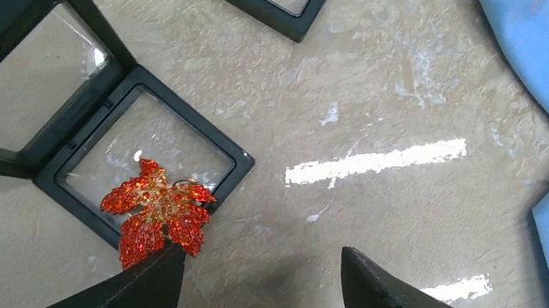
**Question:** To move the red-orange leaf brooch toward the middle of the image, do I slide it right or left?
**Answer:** Right.

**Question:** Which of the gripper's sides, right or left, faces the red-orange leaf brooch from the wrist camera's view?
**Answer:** Left.

